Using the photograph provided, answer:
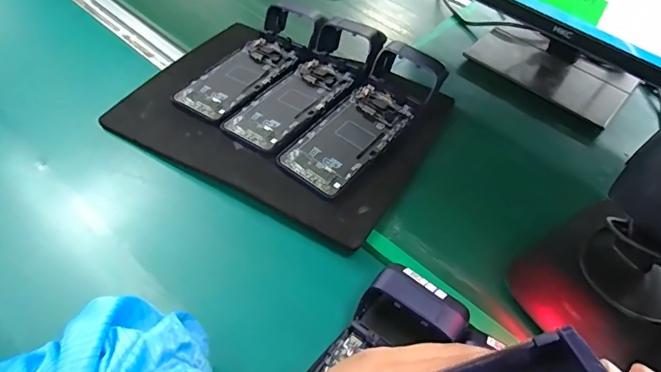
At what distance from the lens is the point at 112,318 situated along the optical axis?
31.5cm

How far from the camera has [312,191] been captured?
1.481ft

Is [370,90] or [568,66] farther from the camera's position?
[568,66]

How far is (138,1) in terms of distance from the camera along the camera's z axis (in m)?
1.555

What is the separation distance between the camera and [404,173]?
0.477 m

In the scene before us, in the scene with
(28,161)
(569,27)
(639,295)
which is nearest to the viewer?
(639,295)

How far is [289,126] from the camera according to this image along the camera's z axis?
498 millimetres

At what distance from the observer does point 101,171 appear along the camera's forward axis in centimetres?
130.3

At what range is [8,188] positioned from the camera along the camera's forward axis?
1.168 m

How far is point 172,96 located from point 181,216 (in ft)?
3.042

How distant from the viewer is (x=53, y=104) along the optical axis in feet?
3.910

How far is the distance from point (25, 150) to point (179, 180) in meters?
0.383

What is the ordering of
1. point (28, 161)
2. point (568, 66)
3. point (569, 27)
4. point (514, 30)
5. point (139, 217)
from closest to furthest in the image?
point (569, 27) < point (568, 66) < point (514, 30) < point (28, 161) < point (139, 217)

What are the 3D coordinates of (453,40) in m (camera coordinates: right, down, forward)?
(0.181, -0.214, 0.642)

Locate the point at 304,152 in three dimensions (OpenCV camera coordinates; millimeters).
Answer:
(-26, -36, 476)

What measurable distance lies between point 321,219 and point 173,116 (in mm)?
225

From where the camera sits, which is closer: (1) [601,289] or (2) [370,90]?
(1) [601,289]

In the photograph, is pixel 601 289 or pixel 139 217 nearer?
pixel 601 289

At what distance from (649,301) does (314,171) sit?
32.9 cm

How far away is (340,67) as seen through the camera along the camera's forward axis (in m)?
0.558

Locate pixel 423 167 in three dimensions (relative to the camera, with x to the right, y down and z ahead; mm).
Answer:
(102, -21, 485)

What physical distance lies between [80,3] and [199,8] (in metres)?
0.998

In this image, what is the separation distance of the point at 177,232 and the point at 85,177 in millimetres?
289
